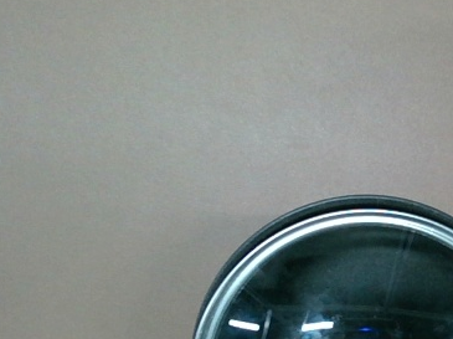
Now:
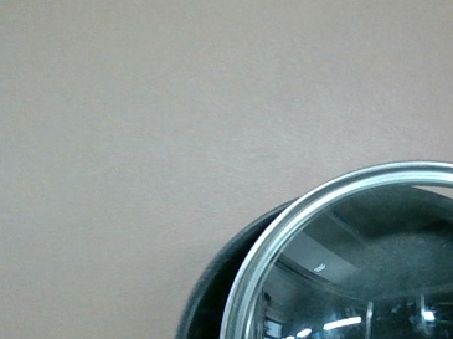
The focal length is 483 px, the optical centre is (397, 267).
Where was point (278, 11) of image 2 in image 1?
[335, 17]
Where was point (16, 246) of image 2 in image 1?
[50, 180]
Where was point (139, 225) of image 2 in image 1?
[170, 183]
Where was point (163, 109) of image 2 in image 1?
[212, 83]
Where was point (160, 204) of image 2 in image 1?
[194, 168]
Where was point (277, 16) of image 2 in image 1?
[333, 21]
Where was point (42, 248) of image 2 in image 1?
[75, 187]
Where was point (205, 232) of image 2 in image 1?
[230, 202]
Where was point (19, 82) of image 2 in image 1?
[81, 30]
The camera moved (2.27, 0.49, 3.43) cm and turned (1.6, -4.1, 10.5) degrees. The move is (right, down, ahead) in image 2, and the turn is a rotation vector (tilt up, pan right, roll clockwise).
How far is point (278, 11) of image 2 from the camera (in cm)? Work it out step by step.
Same point in image 1: (335, 17)
Lens distortion: small
With the camera's turn undone = (335, 17) rotated by (-1.6, 4.1, -10.5) degrees = (328, 48)
Parallax in x = 328 - 278 = 50 px
Pixels from centre = 328 - 397 = -69 px
Depth = (focal length · move right - pixels from centre · move ahead) / parallax = (483 · 2.27 - (-69) · 3.43) / 50 = (1096.41 - (-236.67)) / 50 = 1333.08 / 50 = 26.7 cm
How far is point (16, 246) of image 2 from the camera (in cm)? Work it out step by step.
Same point in image 1: (50, 180)
Lens distortion: small
With the camera's turn undone = (50, 180) rotated by (-1.6, 4.1, -10.5) degrees = (92, 256)
Parallax in x = 92 - 16 = 76 px
Pixels from centre = 92 - 397 = -305 px
Depth = (focal length · move right - pixels from centre · move ahead) / parallax = (483 · 2.27 - (-305) · 3.43) / 76 = (1096.41 - (-1046.15)) / 76 = 2142.56 / 76 = 28.2 cm
